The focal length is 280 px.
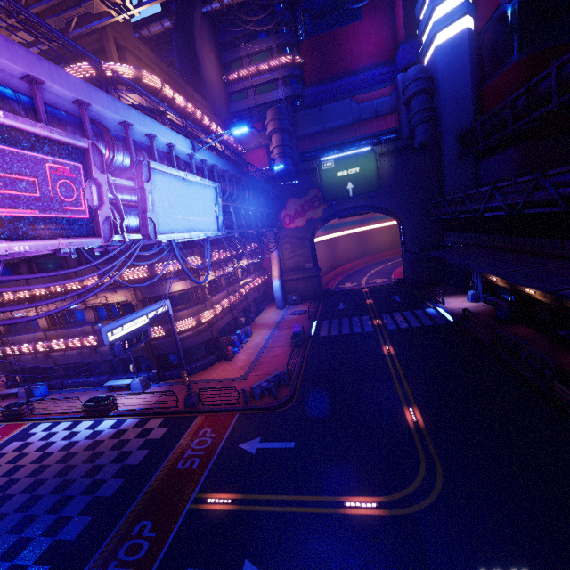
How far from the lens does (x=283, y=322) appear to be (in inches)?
1297

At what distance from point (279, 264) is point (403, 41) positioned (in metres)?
33.6

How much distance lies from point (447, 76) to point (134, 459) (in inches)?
1783

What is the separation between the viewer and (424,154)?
35469 mm

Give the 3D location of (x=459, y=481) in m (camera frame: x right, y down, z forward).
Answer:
(6.46, 7.29, 10.58)

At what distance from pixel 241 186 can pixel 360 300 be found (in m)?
21.5

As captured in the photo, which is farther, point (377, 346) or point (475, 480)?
point (377, 346)

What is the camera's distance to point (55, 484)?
14234mm

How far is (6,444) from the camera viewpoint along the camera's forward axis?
18.5 metres

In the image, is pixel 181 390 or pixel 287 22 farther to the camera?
pixel 287 22

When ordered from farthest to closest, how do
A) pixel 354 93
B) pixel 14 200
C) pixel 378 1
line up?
pixel 378 1
pixel 354 93
pixel 14 200

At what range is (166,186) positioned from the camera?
1241cm

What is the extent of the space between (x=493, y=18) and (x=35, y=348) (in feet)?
167

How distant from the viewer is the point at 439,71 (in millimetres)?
32594

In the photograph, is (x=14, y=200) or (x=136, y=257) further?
(x=136, y=257)

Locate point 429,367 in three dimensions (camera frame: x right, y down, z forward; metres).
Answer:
(9.40, 5.35, 18.52)

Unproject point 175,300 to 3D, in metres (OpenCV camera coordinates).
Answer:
(-8.87, 1.27, 23.17)

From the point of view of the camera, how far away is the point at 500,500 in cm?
963

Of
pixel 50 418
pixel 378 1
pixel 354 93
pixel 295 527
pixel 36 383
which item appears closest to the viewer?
pixel 295 527

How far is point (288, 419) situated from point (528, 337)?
17.5 meters

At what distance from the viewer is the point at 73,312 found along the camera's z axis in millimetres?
24406

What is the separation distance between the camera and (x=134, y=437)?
55.2 ft

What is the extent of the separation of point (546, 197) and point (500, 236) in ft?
27.4
